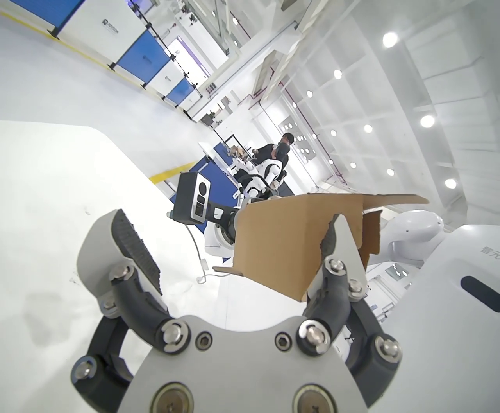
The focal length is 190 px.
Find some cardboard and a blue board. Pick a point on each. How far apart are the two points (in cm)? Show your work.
Cardboard: at (280, 236), depth: about 16.2 cm
Blue board: at (145, 59), depth: about 347.5 cm
Difference in the image plane: about 358.0 cm
Depth difference = 347.5 - 16.2 = 331.3 cm
Distance = sqrt(difference in the image plane^2 + depth difference^2) = sqrt(358.0^2 + 331.3^2) = 487.8 cm
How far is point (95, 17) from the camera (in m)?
2.252
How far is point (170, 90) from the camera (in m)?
4.735
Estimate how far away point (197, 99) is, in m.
5.550
